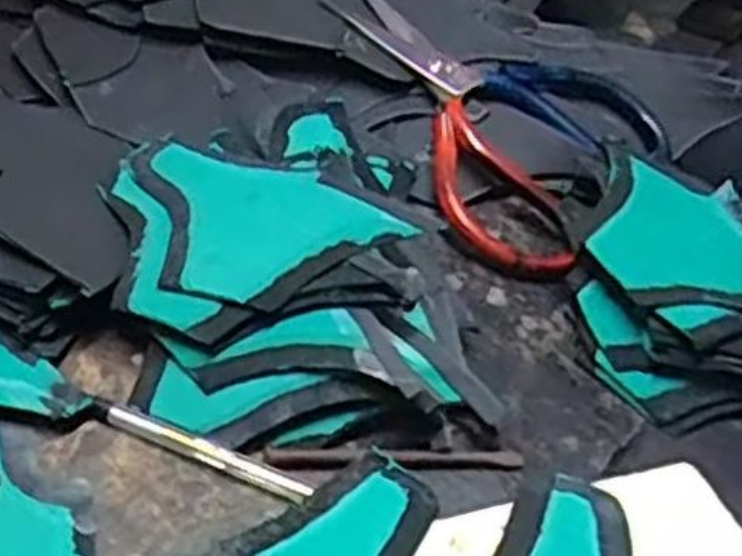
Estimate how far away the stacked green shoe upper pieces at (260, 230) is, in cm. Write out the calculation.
Opposite edges: (116, 173), (419, 234)
True span ≈ 13.3 cm
Span in pixels = √((419 - 116)² + (234 - 173)²) = 309 px
Focal length ≈ 1000 px
Depth = focal length · true span / span in pixels = 1000 · 13.3 / 309 = 43.0 cm
